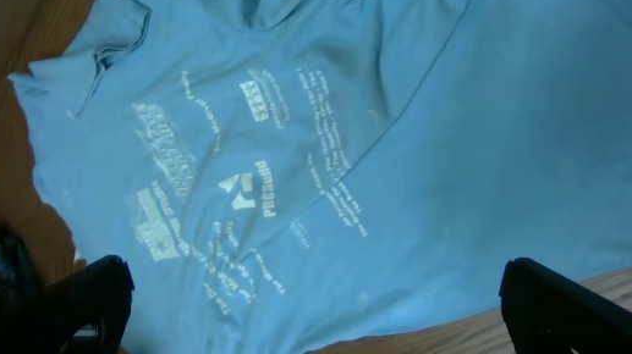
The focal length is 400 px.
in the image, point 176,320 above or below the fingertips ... below
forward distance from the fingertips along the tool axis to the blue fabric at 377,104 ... 24 cm
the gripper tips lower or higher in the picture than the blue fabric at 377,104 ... lower
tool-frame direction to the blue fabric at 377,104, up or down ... down
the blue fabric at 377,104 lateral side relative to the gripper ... right
